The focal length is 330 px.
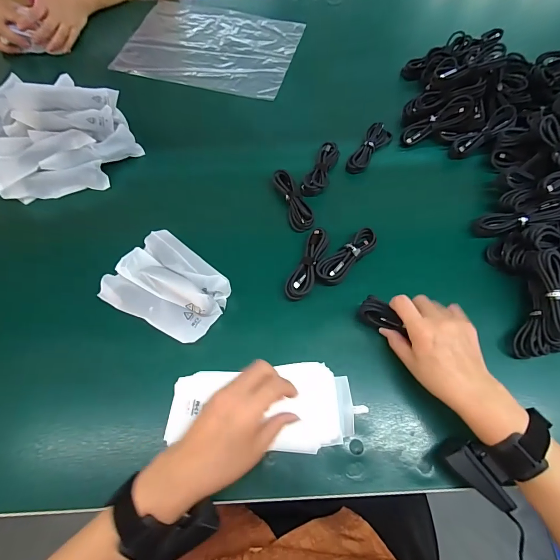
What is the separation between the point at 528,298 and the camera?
434 millimetres

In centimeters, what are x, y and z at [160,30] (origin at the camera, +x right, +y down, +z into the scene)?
(-26.9, -55.9, 73.6)

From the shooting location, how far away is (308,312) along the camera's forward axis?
19.23 inches

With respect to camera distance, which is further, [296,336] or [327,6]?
[327,6]

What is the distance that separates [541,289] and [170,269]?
48.3 cm

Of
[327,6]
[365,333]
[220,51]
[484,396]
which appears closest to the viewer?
[484,396]

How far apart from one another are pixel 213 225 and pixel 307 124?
0.265m

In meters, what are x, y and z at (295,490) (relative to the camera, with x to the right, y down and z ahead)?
(0.017, 0.230, 0.352)

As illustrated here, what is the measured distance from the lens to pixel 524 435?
297mm

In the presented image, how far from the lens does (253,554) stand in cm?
26.0

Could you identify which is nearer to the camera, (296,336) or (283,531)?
(283,531)

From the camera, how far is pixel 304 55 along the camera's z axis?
0.693m

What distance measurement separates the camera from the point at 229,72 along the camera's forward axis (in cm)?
65.4

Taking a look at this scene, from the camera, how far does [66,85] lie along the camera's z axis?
0.572 metres

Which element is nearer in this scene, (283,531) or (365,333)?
(283,531)

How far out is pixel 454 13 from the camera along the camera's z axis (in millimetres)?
1764

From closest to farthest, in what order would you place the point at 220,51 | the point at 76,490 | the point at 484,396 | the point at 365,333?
1. the point at 484,396
2. the point at 76,490
3. the point at 365,333
4. the point at 220,51

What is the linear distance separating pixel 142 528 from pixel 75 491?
154mm

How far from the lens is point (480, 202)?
0.516m

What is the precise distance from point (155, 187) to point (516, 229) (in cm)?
56.9

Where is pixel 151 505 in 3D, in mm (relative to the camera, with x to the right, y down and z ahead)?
(-105, 184, 263)

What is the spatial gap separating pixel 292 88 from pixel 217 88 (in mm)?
147

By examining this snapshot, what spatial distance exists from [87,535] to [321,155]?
542 millimetres
